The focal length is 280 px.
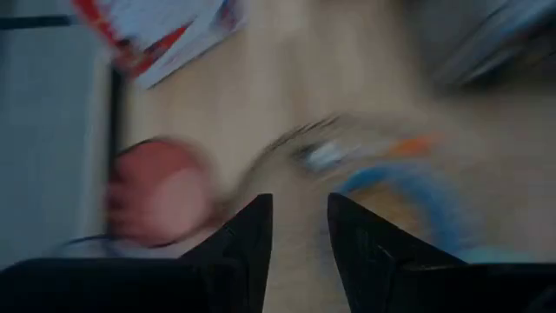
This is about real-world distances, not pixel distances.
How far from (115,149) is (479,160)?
0.489m

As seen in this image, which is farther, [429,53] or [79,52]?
[79,52]

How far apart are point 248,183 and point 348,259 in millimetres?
289

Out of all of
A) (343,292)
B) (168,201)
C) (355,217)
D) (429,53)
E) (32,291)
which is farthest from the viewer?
(429,53)

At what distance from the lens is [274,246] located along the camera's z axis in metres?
0.346

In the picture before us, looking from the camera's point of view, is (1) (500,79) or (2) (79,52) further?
(2) (79,52)

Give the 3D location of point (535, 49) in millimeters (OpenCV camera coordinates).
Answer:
(314, -134, 342)

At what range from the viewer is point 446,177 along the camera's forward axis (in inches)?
14.14

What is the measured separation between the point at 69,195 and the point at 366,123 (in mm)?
1341

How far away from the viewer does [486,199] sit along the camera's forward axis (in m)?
0.351

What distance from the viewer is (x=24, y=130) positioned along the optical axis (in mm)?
1303

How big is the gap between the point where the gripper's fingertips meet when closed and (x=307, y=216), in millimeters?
250

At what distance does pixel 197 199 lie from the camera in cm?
36.5

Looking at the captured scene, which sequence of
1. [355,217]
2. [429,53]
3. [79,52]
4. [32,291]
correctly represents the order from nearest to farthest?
[32,291], [355,217], [429,53], [79,52]

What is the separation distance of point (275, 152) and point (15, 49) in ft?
5.808

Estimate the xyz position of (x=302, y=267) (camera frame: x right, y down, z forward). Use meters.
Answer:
(0.028, 0.131, 0.339)

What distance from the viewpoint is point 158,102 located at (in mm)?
401

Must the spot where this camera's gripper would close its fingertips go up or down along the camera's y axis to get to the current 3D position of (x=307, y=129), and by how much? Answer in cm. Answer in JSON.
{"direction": "up", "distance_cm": 5.8}

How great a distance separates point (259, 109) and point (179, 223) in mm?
184

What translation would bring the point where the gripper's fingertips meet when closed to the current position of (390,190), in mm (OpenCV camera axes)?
(112, 16, 199)

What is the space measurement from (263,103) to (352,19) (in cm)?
18.9

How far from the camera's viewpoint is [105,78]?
1.352 ft

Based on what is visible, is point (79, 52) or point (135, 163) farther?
point (79, 52)

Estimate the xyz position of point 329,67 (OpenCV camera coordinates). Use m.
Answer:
(0.072, -0.132, 0.404)

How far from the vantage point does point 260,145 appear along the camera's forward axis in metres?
0.379

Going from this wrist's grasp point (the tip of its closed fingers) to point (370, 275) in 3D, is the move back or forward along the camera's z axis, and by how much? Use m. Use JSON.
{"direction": "back", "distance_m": 0.039}

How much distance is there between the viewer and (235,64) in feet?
1.346
